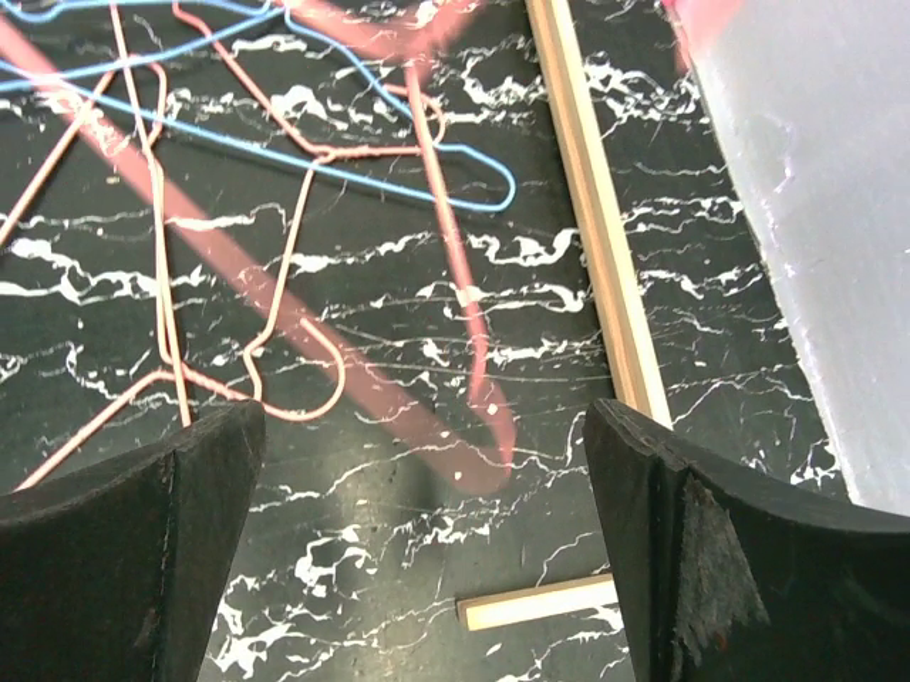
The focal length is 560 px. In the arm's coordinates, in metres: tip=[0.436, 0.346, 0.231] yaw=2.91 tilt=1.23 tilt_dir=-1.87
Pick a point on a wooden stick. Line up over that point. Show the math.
Wooden stick: at (589, 593)
Where the gripper would land: (366, 486)
Gap right in the picture ≈ 0.131 m
Gap up in the picture ≈ -0.062 m
Picture right, in the arm's axes = (cos(yaw), sin(yaw)) = (cos(2.91), sin(2.91)) = (-0.973, 0.230)
Picture up, in the arm's axes = (-sin(yaw), cos(yaw)) = (-0.230, -0.973)
Move = gap right × picture right + gap up × picture up = 0.131 × (-0.973, 0.230) + (-0.062) × (-0.230, -0.973) = (-0.113, 0.090) m
New position = tip + move = (0.436, 0.346) + (-0.113, 0.090) = (0.323, 0.436) m
Distance to move = √((-0.113)² + 0.090²) = 0.144 m
Lined up already (within 0.02 m)? 0.144 ≥ 0.02, so no
